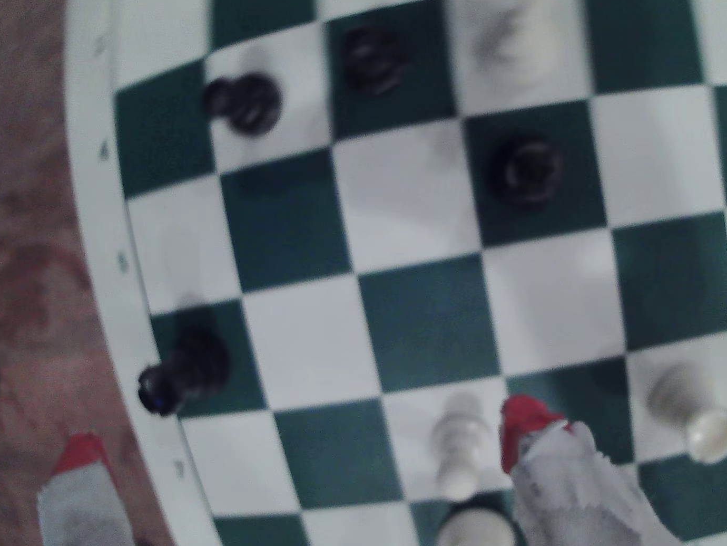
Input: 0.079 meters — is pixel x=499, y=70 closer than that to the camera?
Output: no
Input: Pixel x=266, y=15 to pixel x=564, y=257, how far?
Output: around 0.119 meters
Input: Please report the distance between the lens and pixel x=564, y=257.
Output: around 0.179 meters
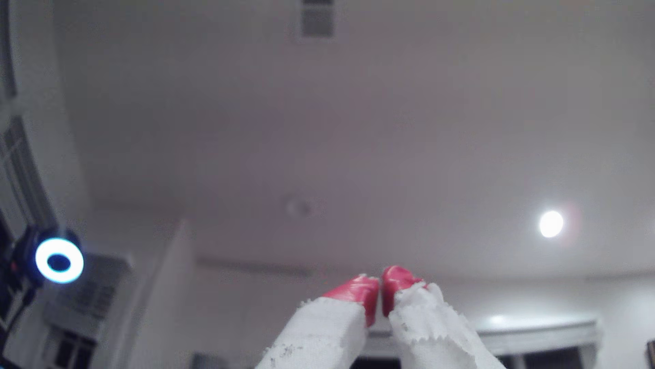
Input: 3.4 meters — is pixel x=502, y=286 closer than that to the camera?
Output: yes
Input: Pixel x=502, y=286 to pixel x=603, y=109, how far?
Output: around 1.005 meters
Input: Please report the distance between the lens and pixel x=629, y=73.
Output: around 1.198 meters
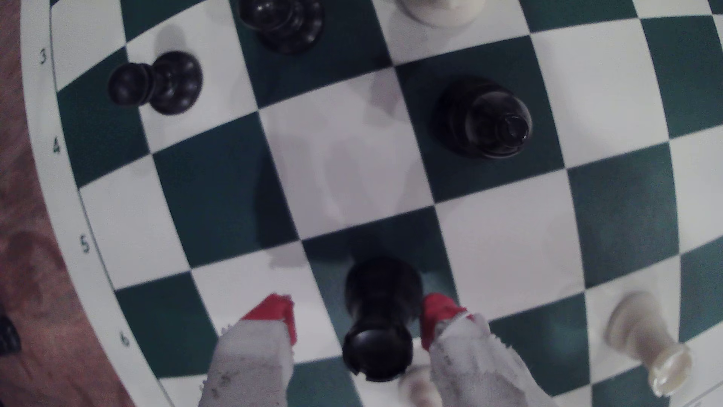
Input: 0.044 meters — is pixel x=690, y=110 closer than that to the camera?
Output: no
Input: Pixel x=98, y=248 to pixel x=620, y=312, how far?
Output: around 0.168 meters
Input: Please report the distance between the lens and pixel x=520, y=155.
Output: around 0.113 meters
